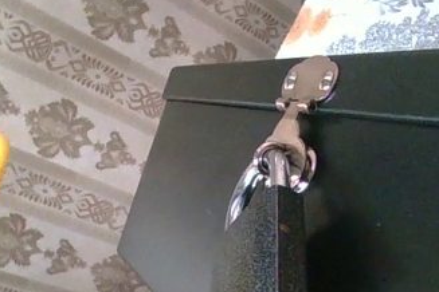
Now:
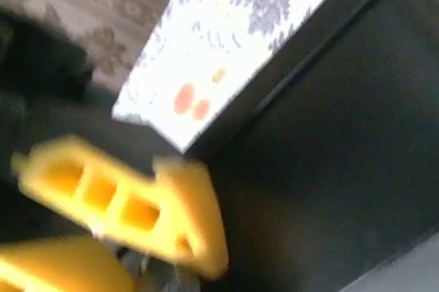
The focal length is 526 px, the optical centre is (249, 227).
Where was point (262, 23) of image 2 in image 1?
hidden
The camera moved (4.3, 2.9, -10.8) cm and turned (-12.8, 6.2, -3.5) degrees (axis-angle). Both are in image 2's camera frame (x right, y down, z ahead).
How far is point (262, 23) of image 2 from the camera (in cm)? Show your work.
Same point in image 1: hidden, so can't triangulate
Estimated depth ~ 48.5 cm
